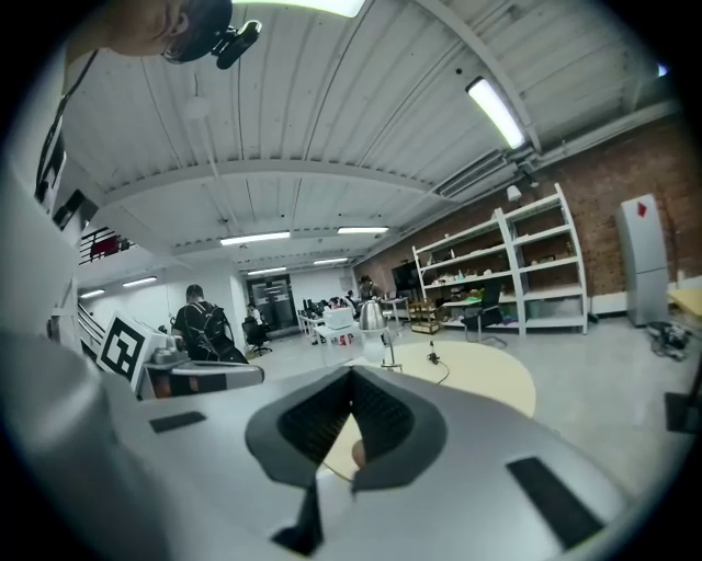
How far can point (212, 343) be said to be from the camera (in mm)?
1214

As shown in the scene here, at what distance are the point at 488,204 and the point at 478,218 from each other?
0.342 m

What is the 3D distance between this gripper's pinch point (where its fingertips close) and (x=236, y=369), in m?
0.146

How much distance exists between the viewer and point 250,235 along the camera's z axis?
95.11 inches

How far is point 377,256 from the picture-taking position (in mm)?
5925

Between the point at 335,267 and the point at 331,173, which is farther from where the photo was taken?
the point at 335,267

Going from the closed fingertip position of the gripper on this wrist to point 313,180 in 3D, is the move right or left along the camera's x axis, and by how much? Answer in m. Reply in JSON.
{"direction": "left", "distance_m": 0.537}

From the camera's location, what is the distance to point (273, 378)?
2.541 metres

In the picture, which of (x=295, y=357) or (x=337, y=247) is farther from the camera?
(x=337, y=247)

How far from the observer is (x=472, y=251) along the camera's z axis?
2.937 m

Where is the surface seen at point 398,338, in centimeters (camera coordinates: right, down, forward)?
(104.4, 123.4, 351.9)

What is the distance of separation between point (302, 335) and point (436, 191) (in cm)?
573.1

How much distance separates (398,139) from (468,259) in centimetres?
257.5

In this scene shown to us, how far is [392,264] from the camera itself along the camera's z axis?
5346 millimetres

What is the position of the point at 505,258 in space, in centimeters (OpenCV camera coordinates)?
(272.0, -44.2, 230.7)

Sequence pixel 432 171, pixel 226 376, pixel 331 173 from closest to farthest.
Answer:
1. pixel 226 376
2. pixel 331 173
3. pixel 432 171

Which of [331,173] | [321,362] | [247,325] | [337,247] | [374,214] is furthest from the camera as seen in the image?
[337,247]

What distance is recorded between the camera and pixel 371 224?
411.3 cm

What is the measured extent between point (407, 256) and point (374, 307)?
471.2 cm

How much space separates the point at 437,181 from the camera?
255.1cm

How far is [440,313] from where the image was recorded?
334.2 centimetres

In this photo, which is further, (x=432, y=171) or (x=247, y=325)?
(x=247, y=325)

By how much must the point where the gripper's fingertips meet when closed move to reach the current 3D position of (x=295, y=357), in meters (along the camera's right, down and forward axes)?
(-1.290, 1.676, 3.414)

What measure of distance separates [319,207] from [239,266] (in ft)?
11.624

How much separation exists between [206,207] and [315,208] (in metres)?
1.797

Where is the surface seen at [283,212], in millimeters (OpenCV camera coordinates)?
(-1212, -1259, 2684)

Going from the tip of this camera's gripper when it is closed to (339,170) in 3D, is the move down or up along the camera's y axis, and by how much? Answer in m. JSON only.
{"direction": "up", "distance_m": 1.487}
